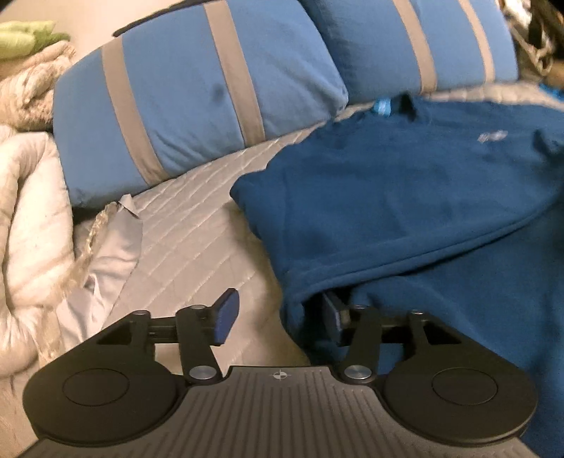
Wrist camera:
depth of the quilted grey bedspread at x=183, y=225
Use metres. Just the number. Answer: 0.329
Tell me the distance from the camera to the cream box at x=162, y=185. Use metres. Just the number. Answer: Can't see any cream box.
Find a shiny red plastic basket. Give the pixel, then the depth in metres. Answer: Not visible.
